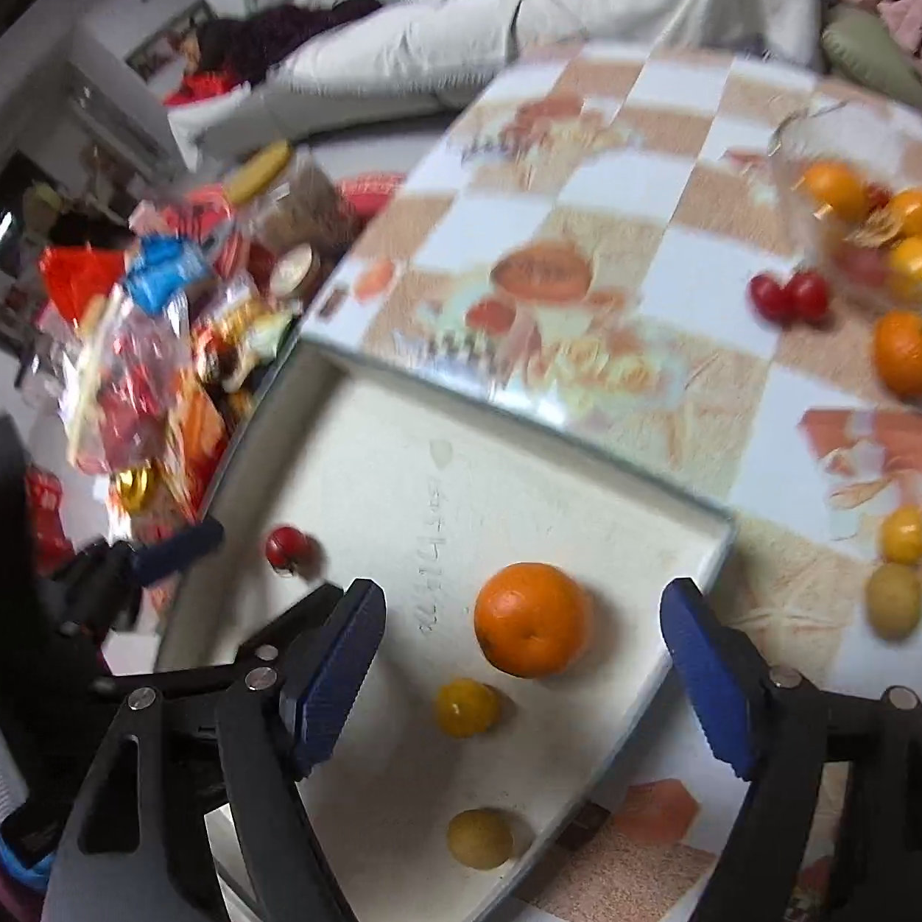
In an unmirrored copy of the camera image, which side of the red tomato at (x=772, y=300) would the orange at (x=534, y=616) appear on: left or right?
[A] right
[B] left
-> B
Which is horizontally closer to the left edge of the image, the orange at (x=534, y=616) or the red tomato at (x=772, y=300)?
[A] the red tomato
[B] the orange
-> B
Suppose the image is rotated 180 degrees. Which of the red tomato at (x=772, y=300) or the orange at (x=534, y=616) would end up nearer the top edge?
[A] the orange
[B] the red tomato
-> A
